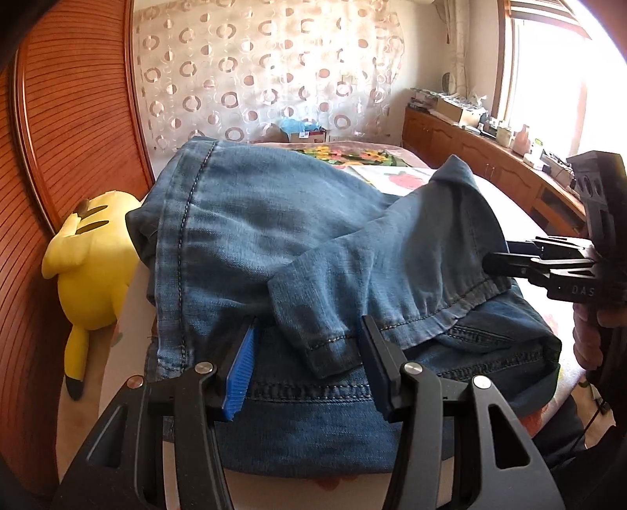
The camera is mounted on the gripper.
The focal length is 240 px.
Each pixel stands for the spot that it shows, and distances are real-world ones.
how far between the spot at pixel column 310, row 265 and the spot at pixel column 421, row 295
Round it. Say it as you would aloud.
seven centimetres

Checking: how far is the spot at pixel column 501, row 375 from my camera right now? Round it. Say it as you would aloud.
eleven centimetres

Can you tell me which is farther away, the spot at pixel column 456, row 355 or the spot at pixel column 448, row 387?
the spot at pixel column 456, row 355

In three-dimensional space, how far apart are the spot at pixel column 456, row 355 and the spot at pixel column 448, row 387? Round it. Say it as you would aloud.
eight centimetres

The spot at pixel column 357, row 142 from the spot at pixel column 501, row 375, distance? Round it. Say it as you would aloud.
one hundred fifty-six centimetres

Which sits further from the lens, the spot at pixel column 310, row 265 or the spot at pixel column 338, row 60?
the spot at pixel column 338, row 60

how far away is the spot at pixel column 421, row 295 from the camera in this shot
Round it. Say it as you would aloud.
fourteen centimetres

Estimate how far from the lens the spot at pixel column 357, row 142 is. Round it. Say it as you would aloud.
one hundred forty centimetres

